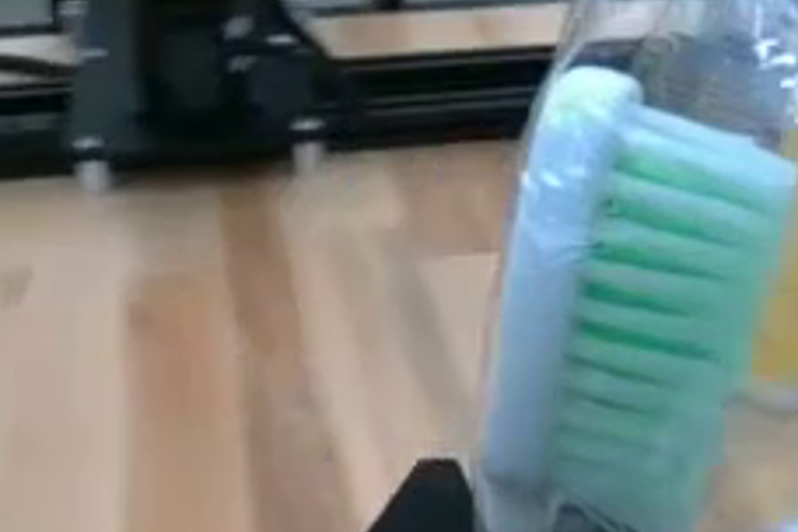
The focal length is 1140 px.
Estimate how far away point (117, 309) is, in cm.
48.6
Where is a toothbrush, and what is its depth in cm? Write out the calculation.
Pixel: (656, 194)
Endpoints: (502, 294), (747, 355)
Size in the image = √((747 − 502)² + (355 − 294)²) = 252 px
True size ≈ 1.8 cm
Depth = focal length × true size ÷ size in the image = 1140 × 1.8 ÷ 252 = 8.1 cm
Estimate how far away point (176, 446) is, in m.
0.418
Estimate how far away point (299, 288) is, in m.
0.499
